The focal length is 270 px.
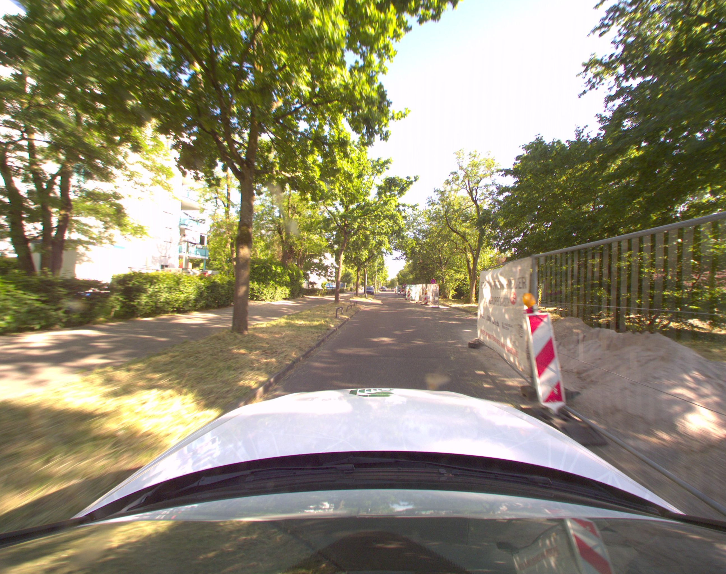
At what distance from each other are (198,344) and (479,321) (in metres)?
6.59

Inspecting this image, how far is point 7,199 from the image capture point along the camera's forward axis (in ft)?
29.1

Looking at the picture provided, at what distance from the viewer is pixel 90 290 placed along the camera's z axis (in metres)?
7.38

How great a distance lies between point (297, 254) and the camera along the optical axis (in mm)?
27399

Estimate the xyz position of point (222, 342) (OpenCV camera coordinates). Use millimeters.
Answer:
(-3126, 1202, 5835)

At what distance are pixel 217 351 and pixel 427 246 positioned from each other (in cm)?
3274

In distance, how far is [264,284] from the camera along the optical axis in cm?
2359

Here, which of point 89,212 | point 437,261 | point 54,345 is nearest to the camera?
point 54,345

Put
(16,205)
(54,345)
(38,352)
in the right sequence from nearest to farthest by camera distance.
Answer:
(38,352) < (54,345) < (16,205)

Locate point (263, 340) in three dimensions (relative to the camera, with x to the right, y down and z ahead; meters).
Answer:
(-2.29, 1.20, 5.98)

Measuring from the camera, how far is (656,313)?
979 cm

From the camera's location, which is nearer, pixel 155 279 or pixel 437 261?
pixel 155 279

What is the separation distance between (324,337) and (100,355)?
4.66m

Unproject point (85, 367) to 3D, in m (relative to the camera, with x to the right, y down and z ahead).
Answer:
(-4.45, 1.28, 4.27)

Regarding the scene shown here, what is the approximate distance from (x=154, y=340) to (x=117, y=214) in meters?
7.78

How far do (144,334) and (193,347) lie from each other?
2.61 metres

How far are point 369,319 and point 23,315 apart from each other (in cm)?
1043

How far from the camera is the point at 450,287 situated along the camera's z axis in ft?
115

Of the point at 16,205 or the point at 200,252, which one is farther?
the point at 200,252

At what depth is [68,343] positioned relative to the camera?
554 centimetres

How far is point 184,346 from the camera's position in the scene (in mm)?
5774

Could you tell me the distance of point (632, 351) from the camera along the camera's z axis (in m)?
4.55
